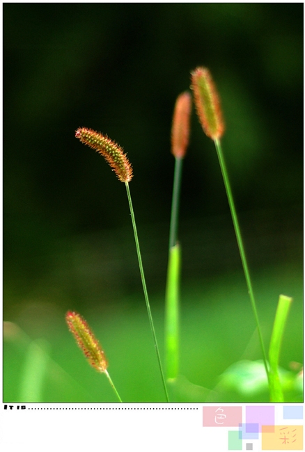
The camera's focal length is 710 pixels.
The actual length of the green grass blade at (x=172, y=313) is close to 0.09 m.
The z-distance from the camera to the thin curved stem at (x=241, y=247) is 0.41 m.
